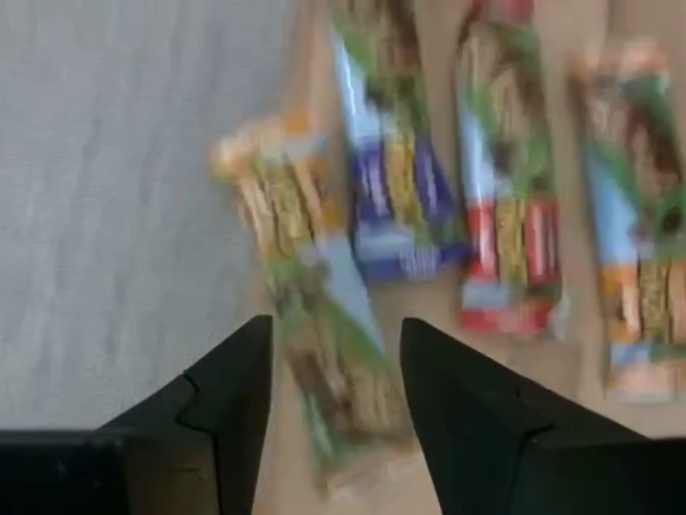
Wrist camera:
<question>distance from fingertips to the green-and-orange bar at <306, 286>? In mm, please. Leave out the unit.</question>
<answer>58</answer>
